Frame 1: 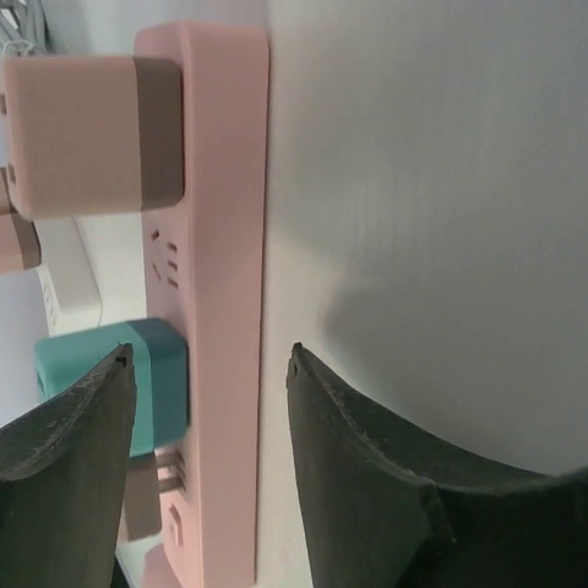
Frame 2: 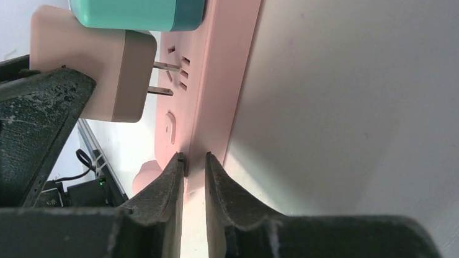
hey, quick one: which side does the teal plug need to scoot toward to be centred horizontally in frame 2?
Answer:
right
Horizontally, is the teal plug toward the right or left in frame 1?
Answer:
left
